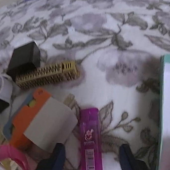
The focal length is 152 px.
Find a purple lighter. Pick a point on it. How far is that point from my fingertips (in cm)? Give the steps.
Where the fingertips would meet: pixel (91, 148), depth ≈ 12.9 cm
Purple lighter: pixel (91, 147), depth ≈ 13.3 cm
Ahead = object depth - fingertip depth = 13.3 - 12.9 = 0.4 cm
Right of the fingertips ≈ 0.0 cm
Down from the fingertips ≈ 0.0 cm
Straight-line distance = sqrt(ahead^2 + right^2 + down^2) = sqrt(0.4^2 + 0.0^2 + 0.0^2) = 0.4 cm
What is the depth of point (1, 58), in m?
0.219
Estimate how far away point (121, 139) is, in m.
0.142
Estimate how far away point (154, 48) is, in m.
0.180
